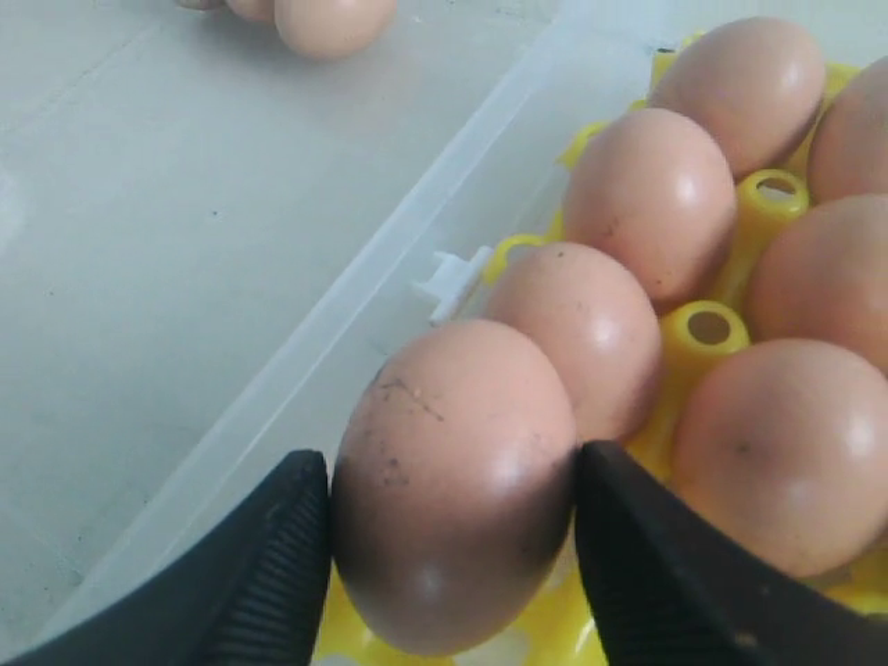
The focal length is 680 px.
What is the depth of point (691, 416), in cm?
13.9
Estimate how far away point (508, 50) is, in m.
0.306
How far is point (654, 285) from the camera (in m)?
0.167
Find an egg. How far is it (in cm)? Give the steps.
Position in the image: (454, 477)
Edge pixels: (334, 478), (571, 497)
Span in the image = √((571 − 334)² + (497 − 478)²) = 238 px
True span ≈ 3.8 cm
Depth = focal length × true span / span in the image = 680 × 3.8 / 238 = 10.9 cm
